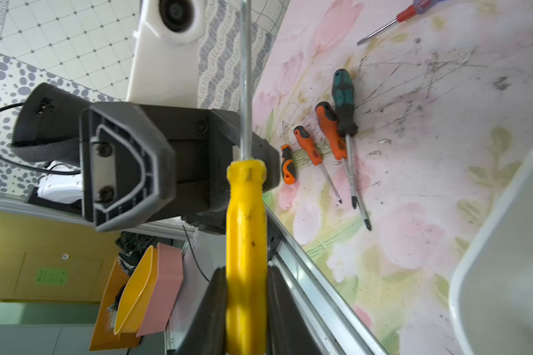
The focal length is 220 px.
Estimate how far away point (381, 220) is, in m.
0.268
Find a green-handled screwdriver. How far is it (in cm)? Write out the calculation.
Location: (343, 89)
Opposite edges: (340, 69), (356, 202)
Span in the image = √((356 - 340)² + (202 - 69)²) = 134 px
Actual span ≈ 19.6 cm
Depth = focal length · actual span / span in the image = 220 · 19.6 / 134 = 32.2 cm
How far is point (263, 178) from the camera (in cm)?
8.5
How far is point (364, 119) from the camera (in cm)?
32.8
